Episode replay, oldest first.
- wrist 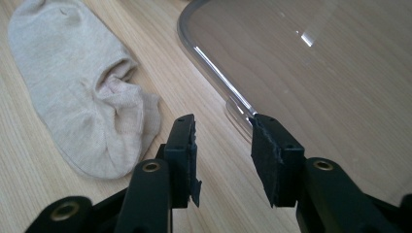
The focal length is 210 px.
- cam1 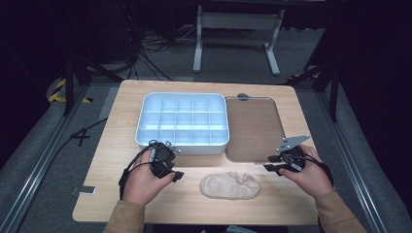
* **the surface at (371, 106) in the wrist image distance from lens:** 17.0 cm
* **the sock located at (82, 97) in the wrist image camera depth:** 17.4 cm
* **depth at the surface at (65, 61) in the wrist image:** 18.5 cm
